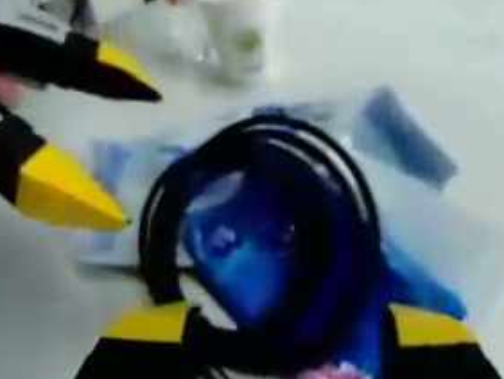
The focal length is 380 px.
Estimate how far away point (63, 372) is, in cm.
13.7
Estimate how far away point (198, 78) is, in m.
0.344
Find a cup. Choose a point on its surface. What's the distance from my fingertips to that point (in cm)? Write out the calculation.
Where the fingertips would meet: pixel (313, 296), depth ≈ 12.8 cm
Cup: pixel (239, 8), depth ≈ 27.3 cm
Ahead = object depth − fingertip depth = 27.3 − 12.8 = 14.5 cm
Right of the fingertips ≈ -4.3 cm
Down from the fingertips ≈ -15.5 cm
Straight-line distance = √(ahead² + right² + down²) = √(14.5² + (-4.3)² + (-15.5)²) = 21.7 cm
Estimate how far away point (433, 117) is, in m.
0.261
